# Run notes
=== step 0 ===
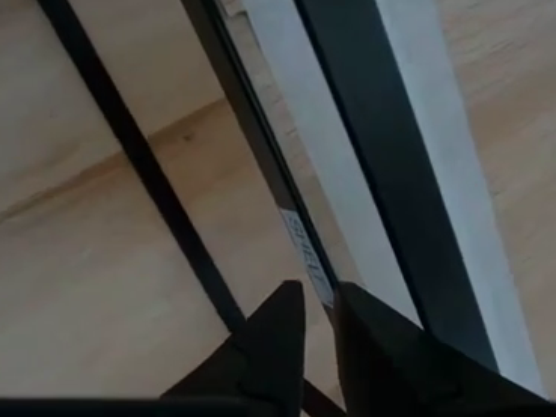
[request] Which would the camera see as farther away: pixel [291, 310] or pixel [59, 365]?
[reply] pixel [59, 365]
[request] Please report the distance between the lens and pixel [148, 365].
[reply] approximately 251 millimetres
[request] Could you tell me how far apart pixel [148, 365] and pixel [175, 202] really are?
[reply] approximately 86 millimetres
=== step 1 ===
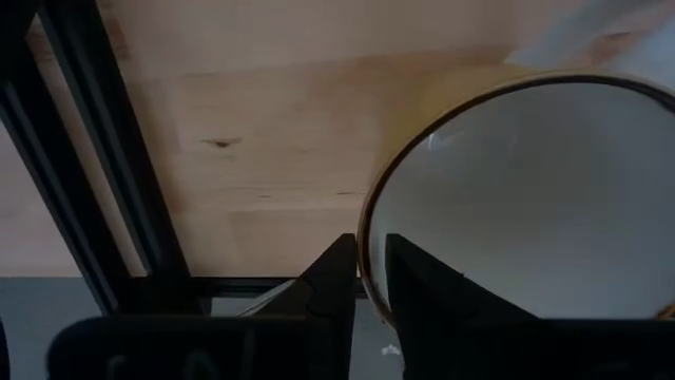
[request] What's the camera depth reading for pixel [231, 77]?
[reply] approximately 210 millimetres
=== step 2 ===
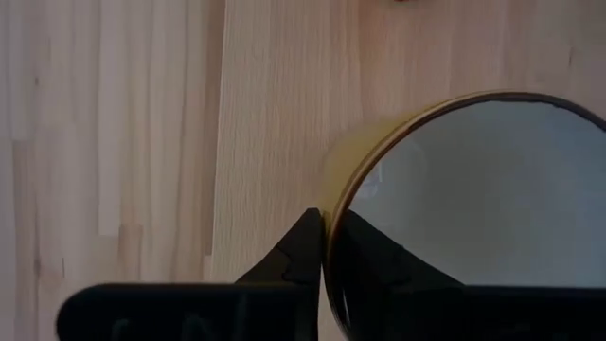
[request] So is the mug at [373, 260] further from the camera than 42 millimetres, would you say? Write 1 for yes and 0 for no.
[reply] 1
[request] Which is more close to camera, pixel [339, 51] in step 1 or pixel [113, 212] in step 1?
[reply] pixel [339, 51] in step 1
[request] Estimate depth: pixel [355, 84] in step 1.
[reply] approximately 201 millimetres
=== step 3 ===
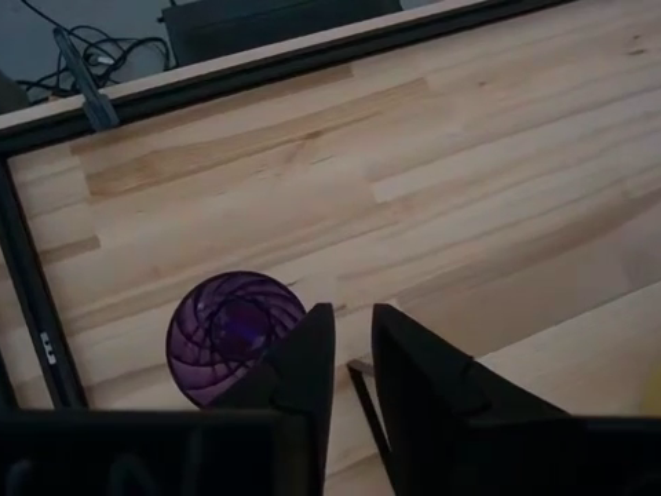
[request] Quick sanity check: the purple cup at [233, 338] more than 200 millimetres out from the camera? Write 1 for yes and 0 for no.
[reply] 1
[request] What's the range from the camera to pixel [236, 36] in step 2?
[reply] approximately 192 millimetres
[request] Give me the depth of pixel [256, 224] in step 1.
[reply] approximately 258 millimetres
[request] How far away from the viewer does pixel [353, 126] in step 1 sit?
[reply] approximately 213 millimetres
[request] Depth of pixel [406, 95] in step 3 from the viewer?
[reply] approximately 488 millimetres
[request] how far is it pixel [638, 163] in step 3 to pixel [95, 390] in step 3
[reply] approximately 640 millimetres
